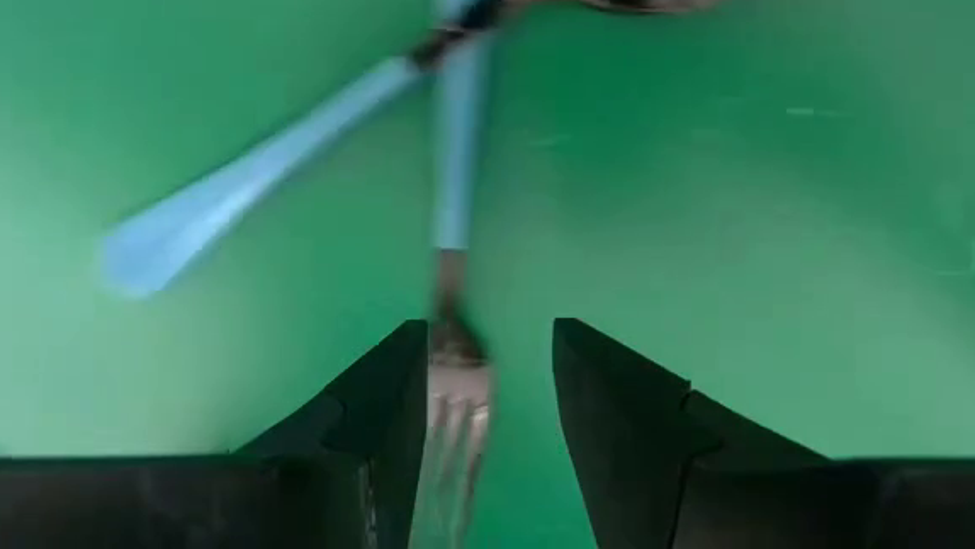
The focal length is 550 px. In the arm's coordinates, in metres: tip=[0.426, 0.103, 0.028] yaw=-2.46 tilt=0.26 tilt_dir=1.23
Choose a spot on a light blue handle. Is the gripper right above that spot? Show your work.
Light blue handle: pixel (158, 242)
Spot straight below the gripper: (517, 279)
Offset right in the picture ~ -0.094 m
Offset up in the picture ~ 0.003 m
Picture right, in the arm's axes = (cos(yaw), sin(yaw)) = (cos(-2.46), sin(-2.46)) = (-0.777, -0.630)
Picture up, in the arm's axes = (-sin(yaw), cos(yaw)) = (0.630, -0.777)
Move = offset right * picture right + offset up * picture up = -0.094 * (-0.777, -0.630) + 0.003 * (0.630, -0.777) = (0.075, 0.057) m
Target = tip + move = (0.426, 0.103) + (0.075, 0.057) = (0.501, 0.160) m
Length of the move = sqrt(0.075**2 + 0.057**2) = 0.094 m
Lined up (within 0.02 m)? 0.094 >= 0.02, so no
